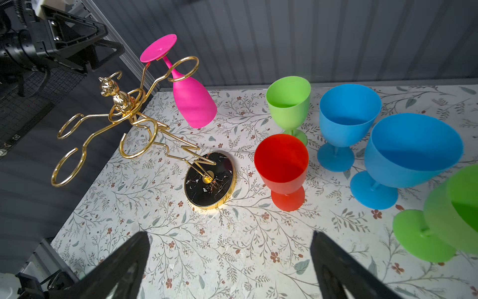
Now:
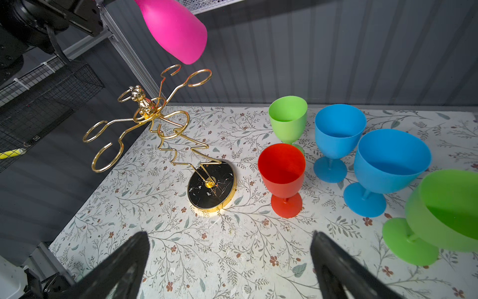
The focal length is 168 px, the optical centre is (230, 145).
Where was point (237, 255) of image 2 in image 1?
[237, 251]
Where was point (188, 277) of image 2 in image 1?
[187, 274]
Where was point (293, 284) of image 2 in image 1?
[295, 282]
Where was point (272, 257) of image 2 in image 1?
[272, 253]
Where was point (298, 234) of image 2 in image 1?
[300, 228]
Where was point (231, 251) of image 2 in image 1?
[230, 247]
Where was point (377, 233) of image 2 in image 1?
[386, 227]
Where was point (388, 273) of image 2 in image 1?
[399, 270]
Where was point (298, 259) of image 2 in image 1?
[300, 255]
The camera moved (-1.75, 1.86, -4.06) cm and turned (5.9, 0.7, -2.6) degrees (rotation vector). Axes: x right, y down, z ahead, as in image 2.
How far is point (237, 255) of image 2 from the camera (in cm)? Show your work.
Match in image 1: (237, 251)
Lens distortion: small, but non-square pixels can throw off triangulation
Depth ≈ 38.5 cm
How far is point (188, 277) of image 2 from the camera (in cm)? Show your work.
Match in image 1: (187, 274)
Lens distortion: small, but non-square pixels can throw off triangulation
Depth ≈ 38.9 cm
